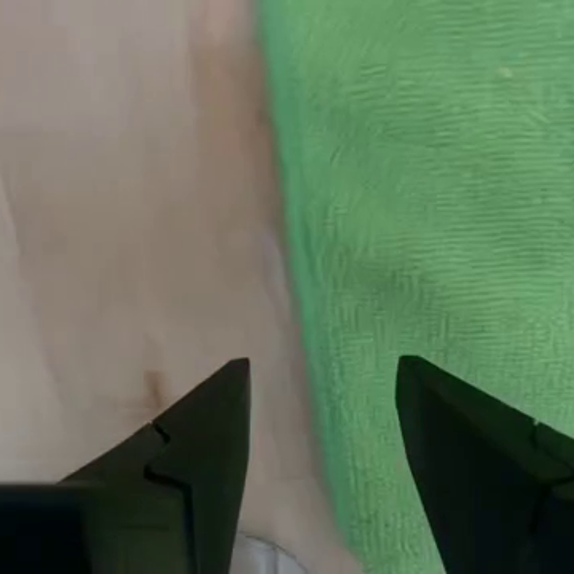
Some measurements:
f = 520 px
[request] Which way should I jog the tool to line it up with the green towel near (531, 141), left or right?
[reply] right
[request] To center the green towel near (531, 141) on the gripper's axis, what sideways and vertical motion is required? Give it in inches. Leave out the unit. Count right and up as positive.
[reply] (1.9, 1.8)
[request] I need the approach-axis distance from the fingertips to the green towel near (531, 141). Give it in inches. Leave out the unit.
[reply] 1.0
